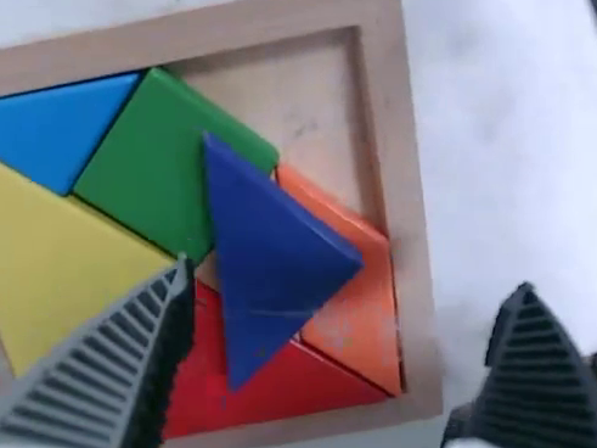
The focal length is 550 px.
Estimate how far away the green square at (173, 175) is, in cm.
13.2
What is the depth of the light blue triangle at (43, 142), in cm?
12.8
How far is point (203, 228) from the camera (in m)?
0.133
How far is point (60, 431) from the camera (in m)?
0.081
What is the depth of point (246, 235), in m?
0.128
